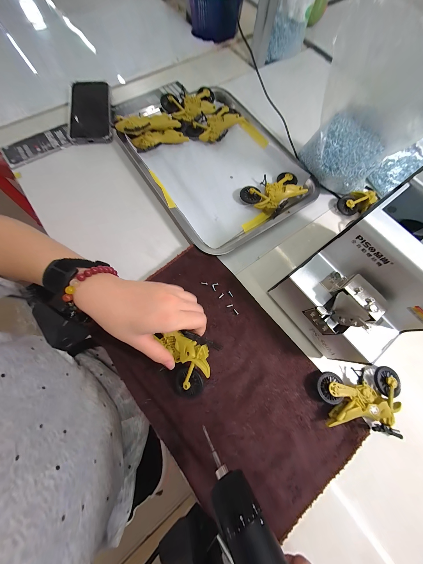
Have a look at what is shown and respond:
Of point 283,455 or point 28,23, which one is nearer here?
point 283,455

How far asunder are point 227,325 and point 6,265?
0.937 ft

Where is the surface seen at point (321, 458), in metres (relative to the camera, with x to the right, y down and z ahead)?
(0.134, 0.214, 0.230)

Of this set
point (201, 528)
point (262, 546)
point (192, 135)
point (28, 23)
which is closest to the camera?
point (262, 546)

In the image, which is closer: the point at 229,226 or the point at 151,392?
the point at 151,392

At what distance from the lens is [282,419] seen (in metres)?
0.242

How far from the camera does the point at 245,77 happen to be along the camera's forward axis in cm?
46.6

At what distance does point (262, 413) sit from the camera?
24.2cm

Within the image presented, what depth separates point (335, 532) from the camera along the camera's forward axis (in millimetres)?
264

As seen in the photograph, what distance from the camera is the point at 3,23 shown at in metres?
1.464

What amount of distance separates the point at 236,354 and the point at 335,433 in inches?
6.12

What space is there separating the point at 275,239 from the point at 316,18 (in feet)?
2.299

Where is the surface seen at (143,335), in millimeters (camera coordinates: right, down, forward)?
(-75, 59, 208)

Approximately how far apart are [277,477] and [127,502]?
0.266 m

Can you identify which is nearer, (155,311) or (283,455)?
(155,311)

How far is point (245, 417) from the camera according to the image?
0.239 metres

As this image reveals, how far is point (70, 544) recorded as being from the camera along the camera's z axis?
18.5cm

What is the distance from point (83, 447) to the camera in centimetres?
23.5

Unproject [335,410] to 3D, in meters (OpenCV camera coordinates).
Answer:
(0.158, 0.164, 0.241)

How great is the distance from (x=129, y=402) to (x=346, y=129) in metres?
0.587

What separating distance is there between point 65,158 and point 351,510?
2.465ft

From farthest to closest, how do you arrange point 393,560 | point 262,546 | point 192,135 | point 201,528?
point 192,135 > point 393,560 > point 201,528 > point 262,546

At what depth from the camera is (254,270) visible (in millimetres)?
313
